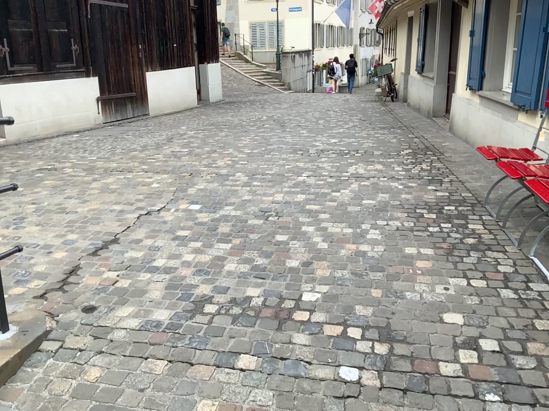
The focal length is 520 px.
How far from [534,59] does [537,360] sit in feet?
9.89

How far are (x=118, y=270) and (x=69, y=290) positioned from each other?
323 mm

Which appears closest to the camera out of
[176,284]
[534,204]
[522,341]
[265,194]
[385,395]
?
[385,395]

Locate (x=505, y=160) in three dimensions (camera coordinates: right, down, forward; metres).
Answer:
(1.67, -0.33, 3.81)

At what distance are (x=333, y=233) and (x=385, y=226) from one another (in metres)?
0.39

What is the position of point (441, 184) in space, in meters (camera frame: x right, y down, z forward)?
(1.51, -0.19, 4.76)

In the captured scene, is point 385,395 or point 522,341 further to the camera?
point 522,341

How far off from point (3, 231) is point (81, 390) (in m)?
2.23

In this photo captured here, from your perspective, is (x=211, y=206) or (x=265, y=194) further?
(x=265, y=194)

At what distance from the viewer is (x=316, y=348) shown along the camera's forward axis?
7.51 ft

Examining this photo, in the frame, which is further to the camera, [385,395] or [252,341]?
[252,341]

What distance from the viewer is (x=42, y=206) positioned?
433 cm

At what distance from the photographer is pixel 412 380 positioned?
2083 mm

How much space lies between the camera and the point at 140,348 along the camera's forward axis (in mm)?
2300

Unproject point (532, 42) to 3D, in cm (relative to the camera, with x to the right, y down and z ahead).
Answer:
(216, -137, 442)

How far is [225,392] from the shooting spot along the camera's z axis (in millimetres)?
2024

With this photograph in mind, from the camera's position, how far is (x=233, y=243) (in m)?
3.49

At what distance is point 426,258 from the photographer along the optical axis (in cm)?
318

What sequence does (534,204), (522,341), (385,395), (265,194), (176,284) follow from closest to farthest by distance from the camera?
(385,395)
(522,341)
(176,284)
(534,204)
(265,194)

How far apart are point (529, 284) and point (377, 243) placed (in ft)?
3.06

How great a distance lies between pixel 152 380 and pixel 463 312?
4.90 feet

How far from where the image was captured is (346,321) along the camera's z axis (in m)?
2.49

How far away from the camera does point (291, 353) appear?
2.26m
